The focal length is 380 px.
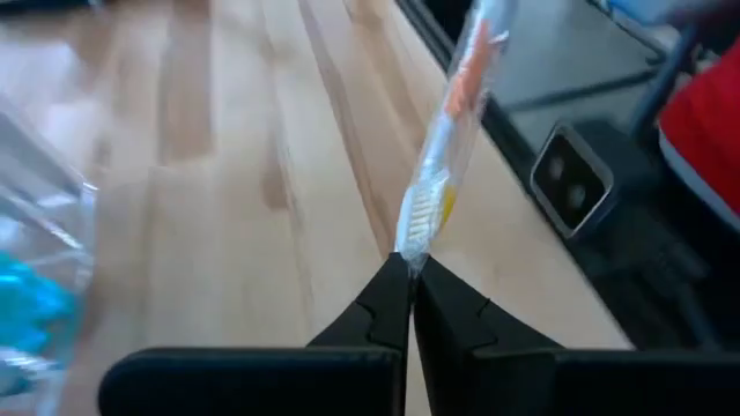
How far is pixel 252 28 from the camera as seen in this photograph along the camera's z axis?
1.212ft

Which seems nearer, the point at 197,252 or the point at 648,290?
the point at 648,290

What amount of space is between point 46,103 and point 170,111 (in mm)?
117

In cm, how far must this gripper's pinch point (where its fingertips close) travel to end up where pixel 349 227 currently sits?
11.3

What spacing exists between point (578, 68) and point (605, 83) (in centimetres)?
14.0

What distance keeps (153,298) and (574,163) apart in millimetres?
225

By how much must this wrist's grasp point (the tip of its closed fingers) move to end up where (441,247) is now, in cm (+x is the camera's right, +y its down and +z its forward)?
(2.8, 0.1, 9.8)

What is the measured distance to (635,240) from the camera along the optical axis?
190mm

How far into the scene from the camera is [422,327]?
87 millimetres

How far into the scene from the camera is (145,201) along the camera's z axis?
0.240 metres

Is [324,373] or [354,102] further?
[354,102]

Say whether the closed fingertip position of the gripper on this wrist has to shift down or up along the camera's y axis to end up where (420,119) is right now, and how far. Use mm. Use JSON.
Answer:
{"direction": "up", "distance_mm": 86}

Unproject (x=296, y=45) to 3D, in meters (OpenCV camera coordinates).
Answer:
(-0.070, -0.153, 0.345)

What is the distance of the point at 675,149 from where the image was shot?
429mm

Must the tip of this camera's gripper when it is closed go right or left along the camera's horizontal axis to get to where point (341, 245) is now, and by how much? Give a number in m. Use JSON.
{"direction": "left", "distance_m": 0.027}

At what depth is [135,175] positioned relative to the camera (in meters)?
0.256

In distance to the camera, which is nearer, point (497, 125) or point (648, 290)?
point (648, 290)

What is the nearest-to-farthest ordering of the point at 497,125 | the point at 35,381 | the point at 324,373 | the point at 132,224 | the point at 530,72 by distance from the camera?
the point at 324,373 < the point at 35,381 < the point at 132,224 < the point at 497,125 < the point at 530,72

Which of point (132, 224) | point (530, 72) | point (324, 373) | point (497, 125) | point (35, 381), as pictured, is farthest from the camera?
point (530, 72)

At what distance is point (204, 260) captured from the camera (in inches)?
8.33

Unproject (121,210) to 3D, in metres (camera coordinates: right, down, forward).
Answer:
(-0.160, 0.000, 0.237)

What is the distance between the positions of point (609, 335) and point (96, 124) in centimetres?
37.2

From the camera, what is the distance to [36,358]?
17.8 centimetres

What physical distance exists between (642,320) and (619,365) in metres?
0.178

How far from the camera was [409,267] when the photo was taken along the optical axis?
0.313 feet

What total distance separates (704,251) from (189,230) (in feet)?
1.732

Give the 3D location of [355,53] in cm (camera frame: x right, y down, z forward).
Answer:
(-1.5, -14.0, 33.1)
